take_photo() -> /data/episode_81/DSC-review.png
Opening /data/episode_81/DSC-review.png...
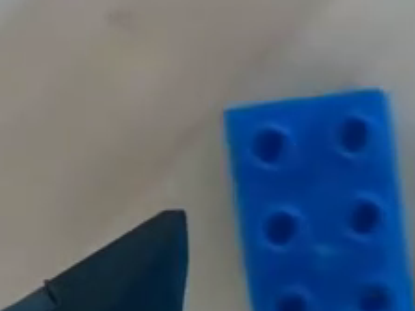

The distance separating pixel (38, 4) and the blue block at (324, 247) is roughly 8.1 cm.
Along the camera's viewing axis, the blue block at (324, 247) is 11.3 cm out.
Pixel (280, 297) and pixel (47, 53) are 7.3 cm apart.
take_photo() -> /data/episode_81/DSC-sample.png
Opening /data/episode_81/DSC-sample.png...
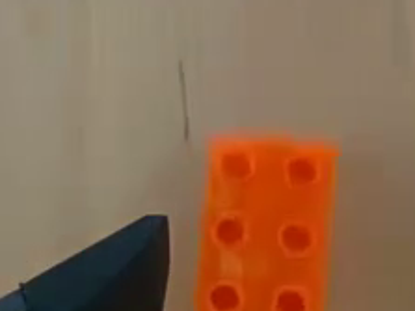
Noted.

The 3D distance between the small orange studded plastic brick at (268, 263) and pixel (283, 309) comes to 1.2 cm.
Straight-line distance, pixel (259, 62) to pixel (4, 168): 8.2 cm.
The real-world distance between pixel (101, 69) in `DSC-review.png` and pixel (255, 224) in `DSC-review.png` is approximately 5.1 cm.
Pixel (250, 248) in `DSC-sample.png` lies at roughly 14.9 cm from the camera.
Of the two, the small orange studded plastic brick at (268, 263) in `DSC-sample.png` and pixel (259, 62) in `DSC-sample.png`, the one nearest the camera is the small orange studded plastic brick at (268, 263) in `DSC-sample.png`.
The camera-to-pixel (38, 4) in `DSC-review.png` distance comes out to 13.6 cm.
